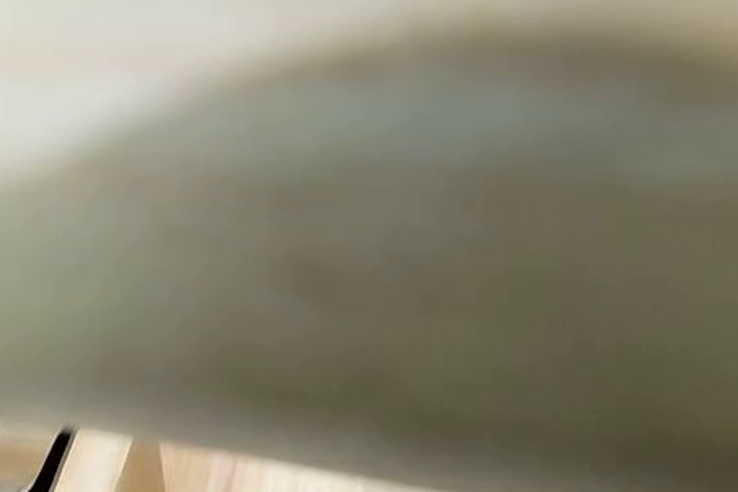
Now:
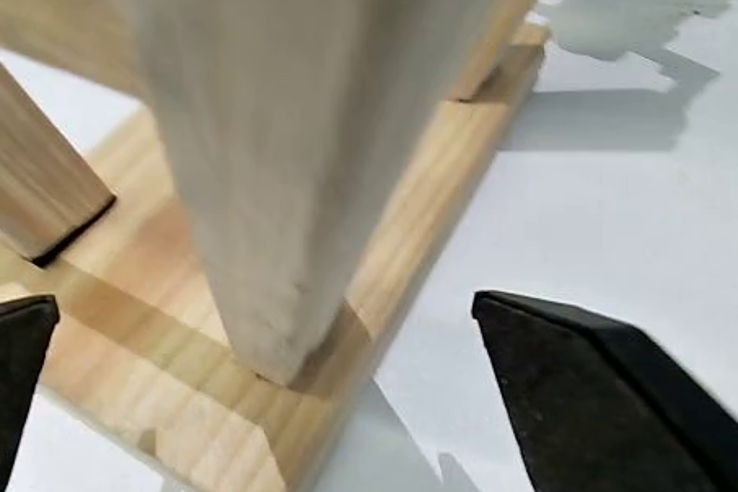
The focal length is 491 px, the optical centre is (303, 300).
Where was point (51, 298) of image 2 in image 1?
moved
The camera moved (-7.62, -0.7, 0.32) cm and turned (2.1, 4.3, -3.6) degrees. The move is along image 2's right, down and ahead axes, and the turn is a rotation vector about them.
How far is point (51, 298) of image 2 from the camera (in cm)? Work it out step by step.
Same point in image 1: it moved, so can't triangulate
Depth by eye ≈ 9.7 cm
